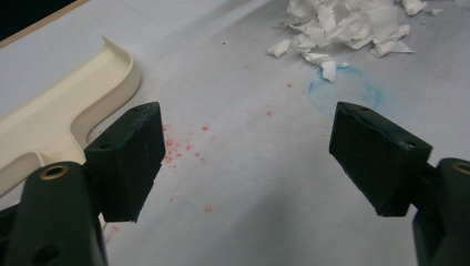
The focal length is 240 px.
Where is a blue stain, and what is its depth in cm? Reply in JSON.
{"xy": [353, 89], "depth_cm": 16.3}
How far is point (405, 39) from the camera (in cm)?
18.0
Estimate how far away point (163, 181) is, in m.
0.152
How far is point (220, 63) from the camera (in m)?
0.208
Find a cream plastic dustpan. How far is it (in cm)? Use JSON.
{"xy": [46, 128], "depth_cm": 20.6}
